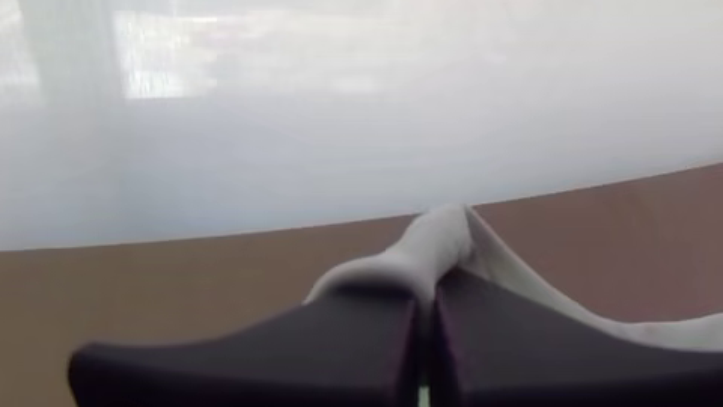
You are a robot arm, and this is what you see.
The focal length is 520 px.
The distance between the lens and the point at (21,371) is 212 mm.
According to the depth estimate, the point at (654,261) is 323 mm from the camera.
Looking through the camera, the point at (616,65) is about 598 mm away.
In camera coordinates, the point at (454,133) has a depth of 638 mm.
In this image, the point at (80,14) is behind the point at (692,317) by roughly 69 mm.
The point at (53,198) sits 546 mm from the camera.
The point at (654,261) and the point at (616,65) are 374 mm apart.
